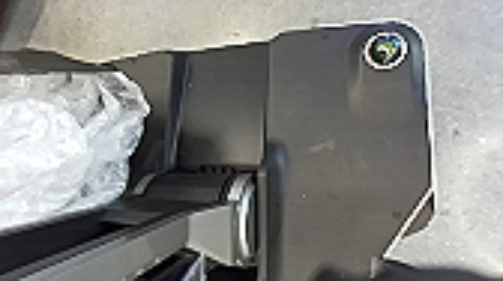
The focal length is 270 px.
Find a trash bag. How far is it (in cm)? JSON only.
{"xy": [73, 115], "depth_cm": 28.9}
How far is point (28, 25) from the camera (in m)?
1.09
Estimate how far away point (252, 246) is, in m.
0.36
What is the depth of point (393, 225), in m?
0.35
